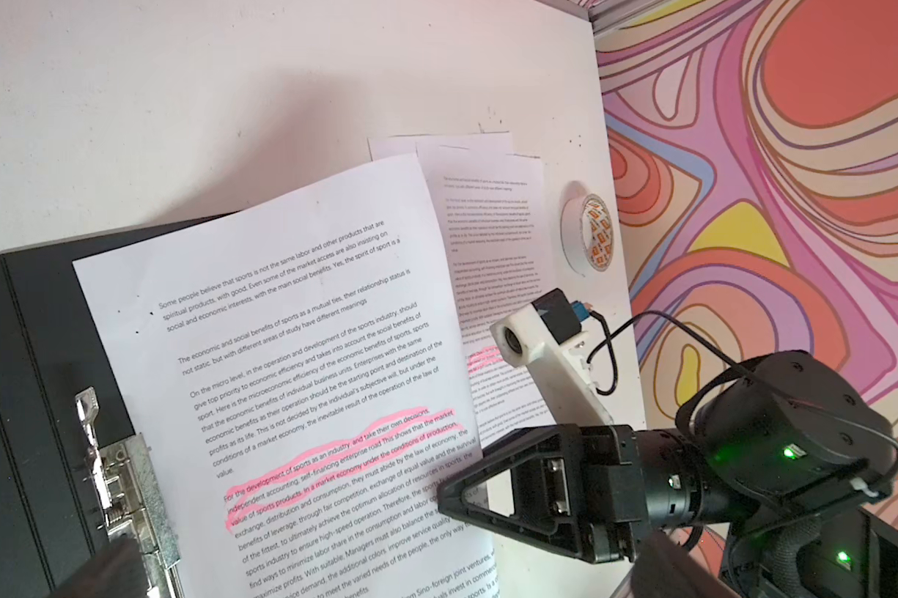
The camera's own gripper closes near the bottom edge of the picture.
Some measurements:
Need depth of the files from the camera.
A) 267 millimetres
B) 167 millimetres
A) 267 millimetres
What left-right shift would put the TCP in line with the files?
A) 30 millimetres left
B) 30 millimetres right
A) 30 millimetres left
